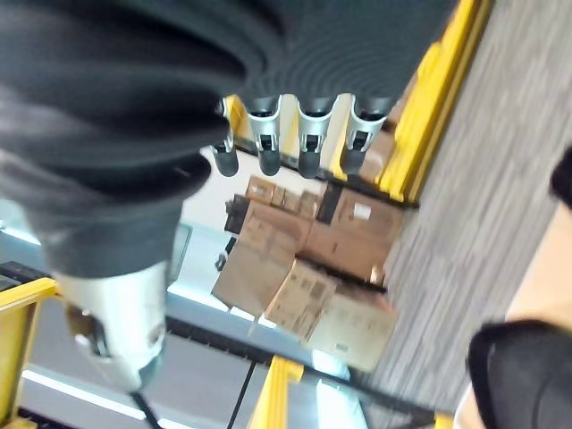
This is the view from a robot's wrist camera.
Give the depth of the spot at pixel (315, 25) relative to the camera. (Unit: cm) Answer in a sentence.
The distance between the lens and the spot at pixel (315, 25) is 6.9 cm.

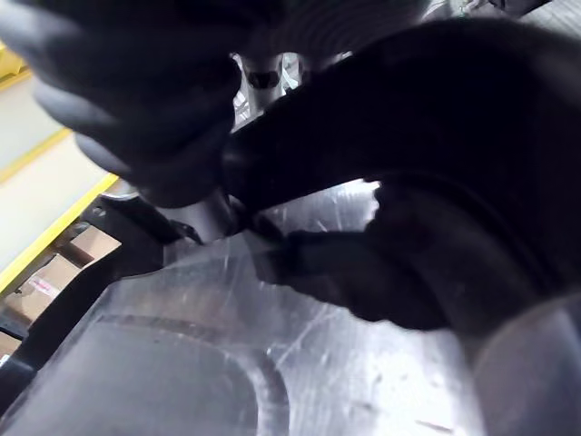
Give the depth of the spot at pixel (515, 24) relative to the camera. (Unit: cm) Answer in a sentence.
The distance between the lens and the spot at pixel (515, 24) is 5.7 cm.

